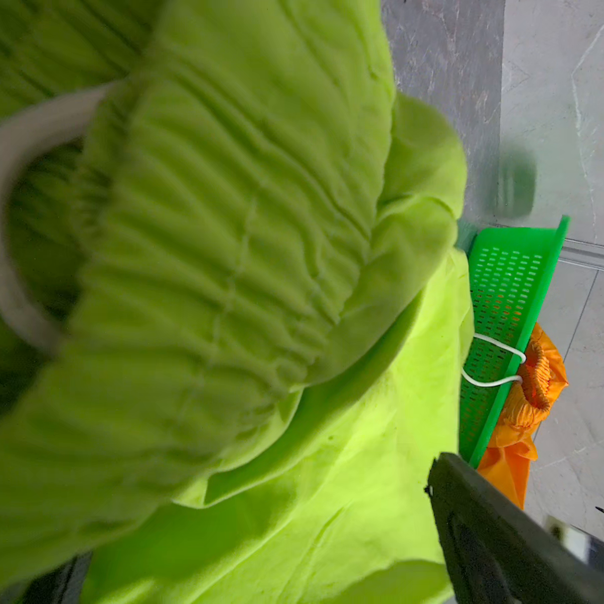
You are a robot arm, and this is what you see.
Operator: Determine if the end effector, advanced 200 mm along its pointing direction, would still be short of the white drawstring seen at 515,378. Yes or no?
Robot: Yes.
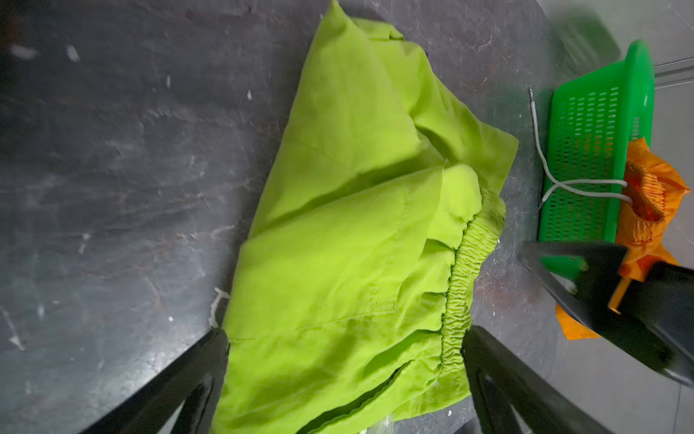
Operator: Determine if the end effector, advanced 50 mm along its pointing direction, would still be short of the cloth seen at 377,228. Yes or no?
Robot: Yes.
